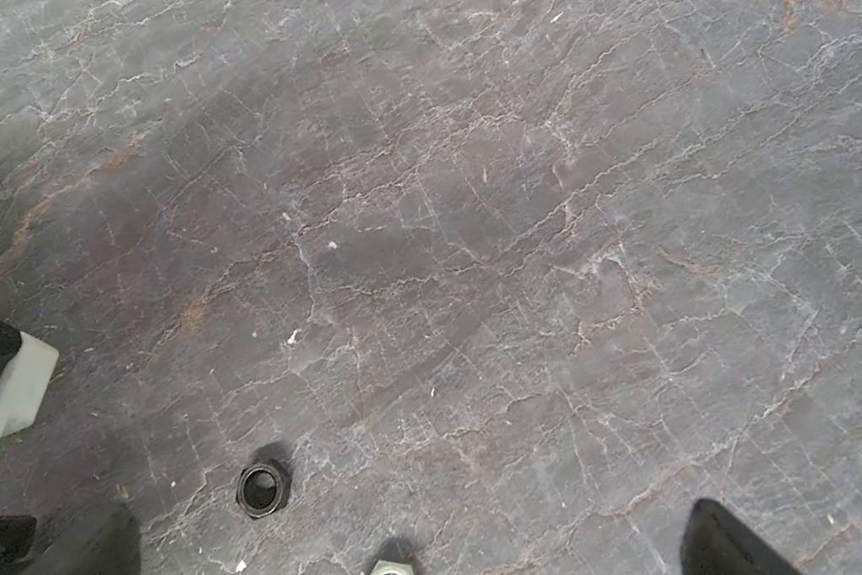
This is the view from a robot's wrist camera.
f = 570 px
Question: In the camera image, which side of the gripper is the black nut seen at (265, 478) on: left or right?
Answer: left

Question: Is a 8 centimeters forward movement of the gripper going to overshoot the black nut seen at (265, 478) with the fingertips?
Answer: nope

